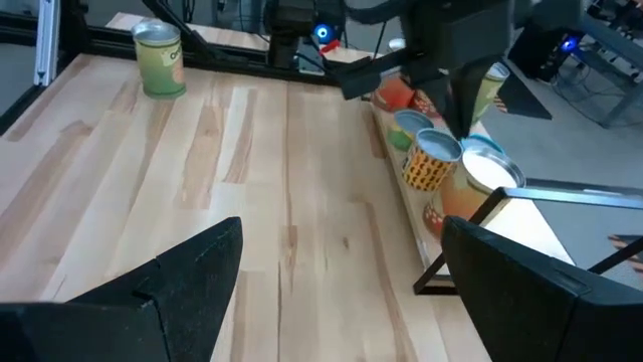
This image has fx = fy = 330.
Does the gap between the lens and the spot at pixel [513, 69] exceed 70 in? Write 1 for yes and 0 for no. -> 1
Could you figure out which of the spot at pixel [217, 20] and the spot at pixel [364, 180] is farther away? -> the spot at pixel [217, 20]
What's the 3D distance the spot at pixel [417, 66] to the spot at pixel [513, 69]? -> 138.9 in
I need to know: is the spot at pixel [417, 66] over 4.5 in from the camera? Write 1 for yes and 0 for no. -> 1
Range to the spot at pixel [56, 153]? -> 16.6 in
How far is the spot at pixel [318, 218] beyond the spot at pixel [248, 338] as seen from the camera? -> 4.6 in
